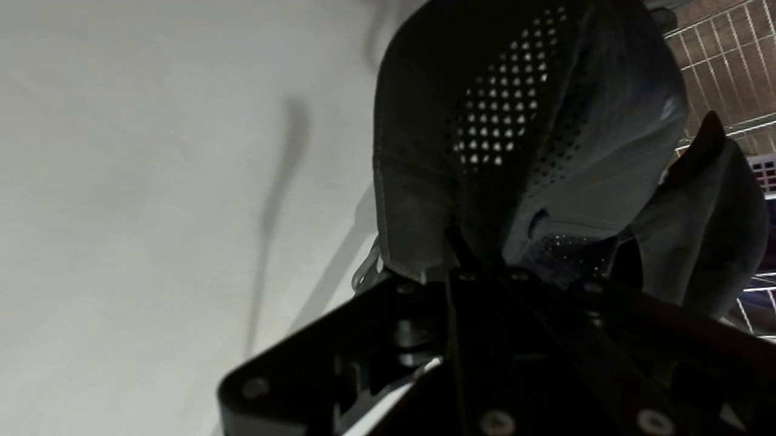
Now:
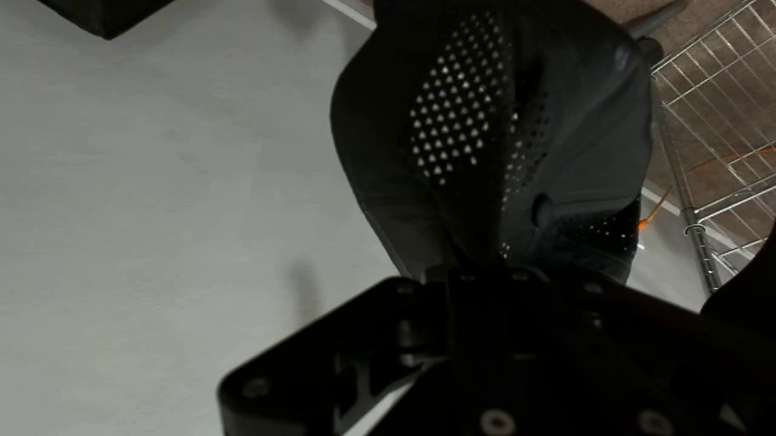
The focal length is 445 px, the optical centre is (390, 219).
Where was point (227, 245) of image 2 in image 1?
[239, 59]
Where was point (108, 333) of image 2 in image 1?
[121, 88]
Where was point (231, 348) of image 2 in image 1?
[223, 142]
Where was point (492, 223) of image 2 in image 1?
moved
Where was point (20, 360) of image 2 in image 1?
[43, 78]
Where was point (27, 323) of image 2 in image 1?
[53, 51]
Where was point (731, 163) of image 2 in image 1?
hidden
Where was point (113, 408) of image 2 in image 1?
[114, 146]
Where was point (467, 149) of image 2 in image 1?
moved
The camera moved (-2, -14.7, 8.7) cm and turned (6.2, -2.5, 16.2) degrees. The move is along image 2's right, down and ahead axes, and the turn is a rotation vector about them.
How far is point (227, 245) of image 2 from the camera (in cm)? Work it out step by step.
Match in image 1: (239, 59)
Lens distortion: small
Corrected for the turn = (239, 59) rotated by (-6.2, 2.5, -16.2) degrees = (234, 156)
Parallax in y = 156 − 245 = -89 px
Pixels from centre = 156 − 219 = -63 px
Depth = (focal length × move down − pixels from centre × move ahead) / parallax = (445 × (-14.7) − (-63) × 8.7) / (-89) = (-6541.5 − (-548.1)) / (-89) = -5993.4 / (-89) = 67.3 cm
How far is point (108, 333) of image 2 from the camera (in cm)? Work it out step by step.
Match in image 1: (121, 88)
Lens distortion: small
Corrected for the turn = (121, 88) rotated by (-6.2, 2.5, -16.2) degrees = (133, 214)
Parallax in y = 214 − 333 = -119 px
Pixels from centre = 214 − 219 = -5 px
Depth = (focal length × move down − pixels from centre × move ahead) / parallax = (445 × (-14.7) − (-5) × 8.7) / (-119) = (-6541.5 − (-43.5)) / (-119) = -6498 / (-119) = 54.6 cm
